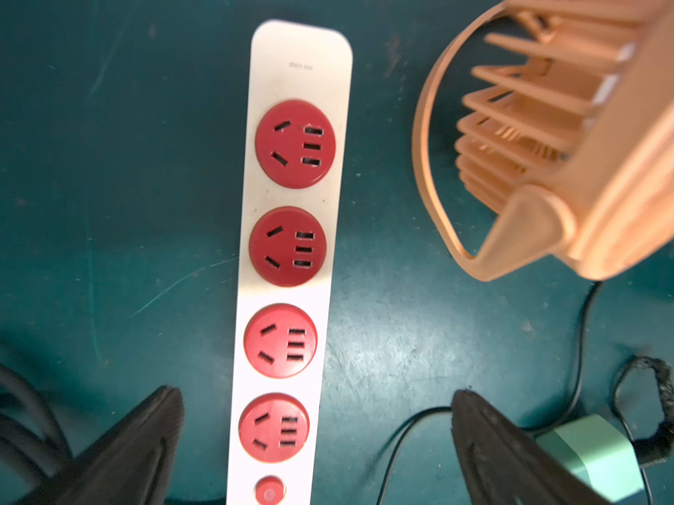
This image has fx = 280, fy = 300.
To line the power strip up vertically with the orange desk fan in the picture, must the power strip slide to the right?
Options: yes | no

yes

From the camera, which is not to the right of the other, the power strip or the orange desk fan?
Options: the power strip | the orange desk fan

the power strip

If a depth image from this camera shows near things brighter, would the orange desk fan appear darker than the power strip?
Options: no | yes

no

Rejecting the object shown higher in the frame, which of the orange desk fan or the power strip would be chosen?
Options: the power strip | the orange desk fan

the orange desk fan

When rendering a z-buffer whose values increase with distance from the camera, which has the larger value, the orange desk fan or the power strip?
Options: the orange desk fan | the power strip

the power strip

